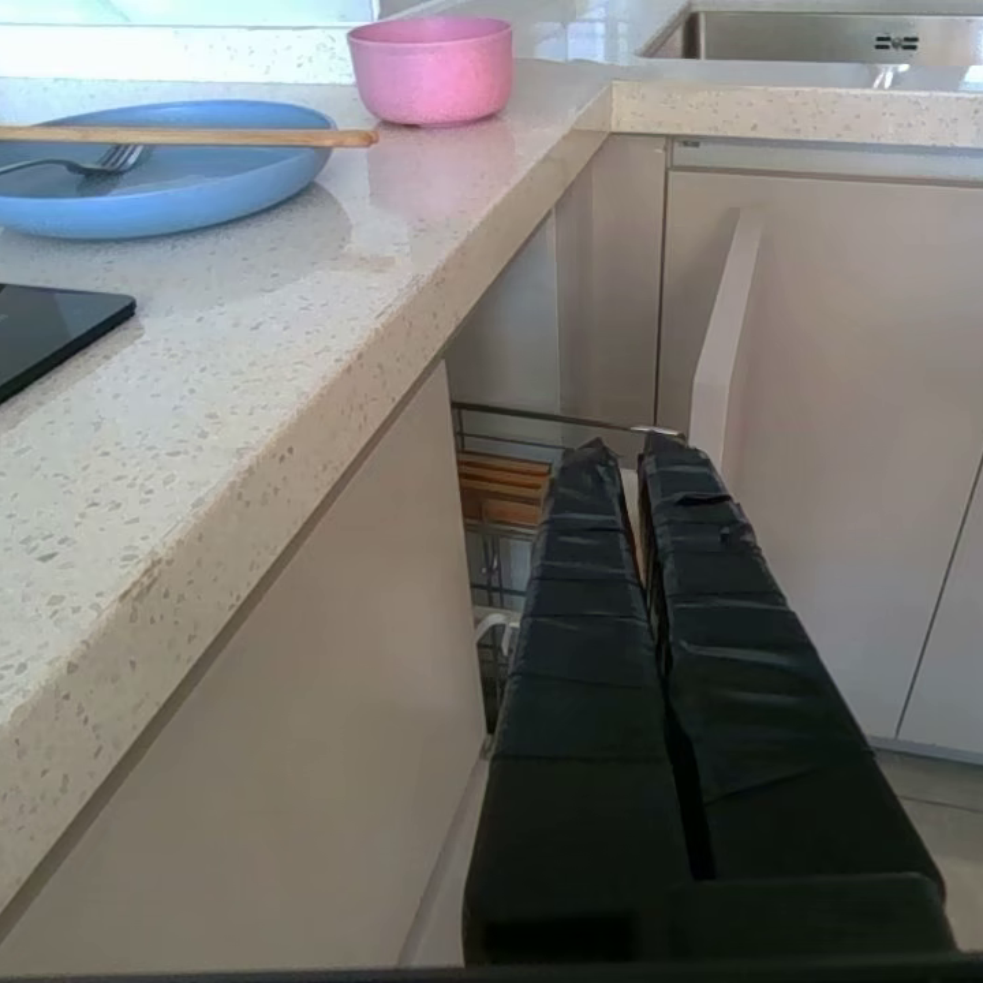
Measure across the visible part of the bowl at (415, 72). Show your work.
True size: about 10.7 cm
Edge pixels: (355, 74), (512, 69)
Size in the image = sqrt((512 - 355)^2 + (74 - 69)^2) = 157 px
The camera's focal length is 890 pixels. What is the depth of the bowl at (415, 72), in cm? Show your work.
Depth = focal length * true size / size in the image = 890 * 10.7 / 157 = 60.7 cm
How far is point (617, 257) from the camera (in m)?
0.80
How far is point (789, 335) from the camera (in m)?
0.81
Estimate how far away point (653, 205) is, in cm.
76.7
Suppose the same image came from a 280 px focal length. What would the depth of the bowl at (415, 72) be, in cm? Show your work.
Depth = focal length * true size / size in the image = 280 * 10.7 / 157 = 19.1 cm
